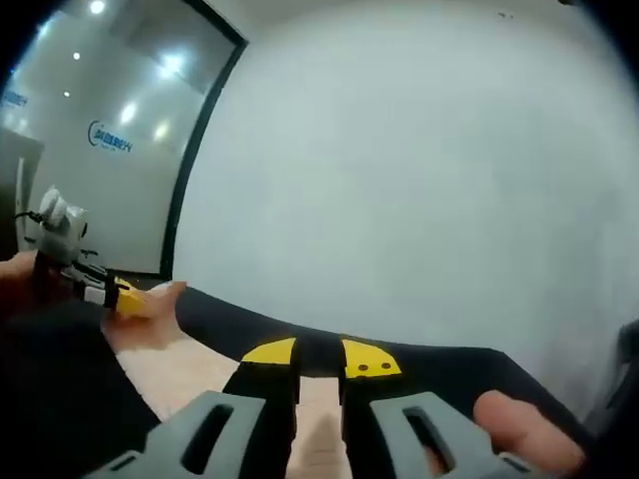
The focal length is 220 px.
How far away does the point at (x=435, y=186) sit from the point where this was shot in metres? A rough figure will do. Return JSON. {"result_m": 0.50}
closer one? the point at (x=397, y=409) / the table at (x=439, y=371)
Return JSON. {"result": "point at (x=397, y=409)"}
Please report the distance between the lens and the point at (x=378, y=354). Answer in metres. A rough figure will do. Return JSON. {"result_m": 0.09}
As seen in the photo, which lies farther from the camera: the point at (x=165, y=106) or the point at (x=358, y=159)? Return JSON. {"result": "point at (x=165, y=106)"}
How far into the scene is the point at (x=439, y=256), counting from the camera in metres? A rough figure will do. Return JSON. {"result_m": 0.48}
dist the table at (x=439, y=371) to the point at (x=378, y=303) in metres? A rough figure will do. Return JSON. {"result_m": 0.24}
